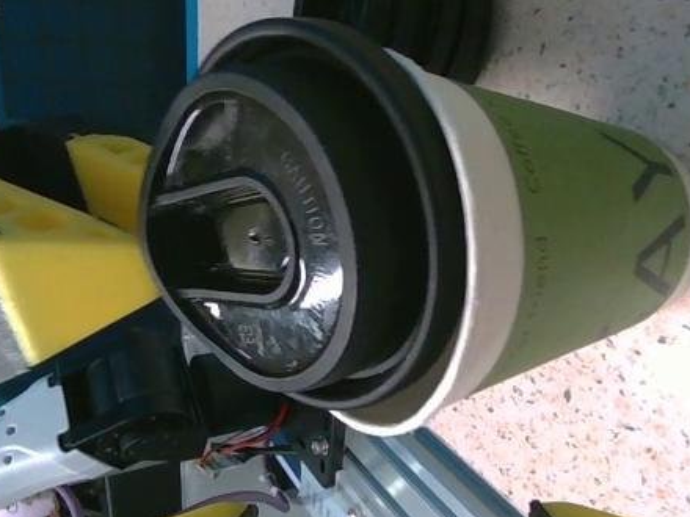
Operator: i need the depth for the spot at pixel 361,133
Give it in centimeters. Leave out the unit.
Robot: 10.4
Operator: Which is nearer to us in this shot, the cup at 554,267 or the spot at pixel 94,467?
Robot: cup at 554,267
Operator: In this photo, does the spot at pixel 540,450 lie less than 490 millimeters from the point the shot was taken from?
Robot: yes
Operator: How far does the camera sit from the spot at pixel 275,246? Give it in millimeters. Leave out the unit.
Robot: 120
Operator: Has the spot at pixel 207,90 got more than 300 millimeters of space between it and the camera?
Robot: no
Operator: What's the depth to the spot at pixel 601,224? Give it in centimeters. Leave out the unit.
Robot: 13.3
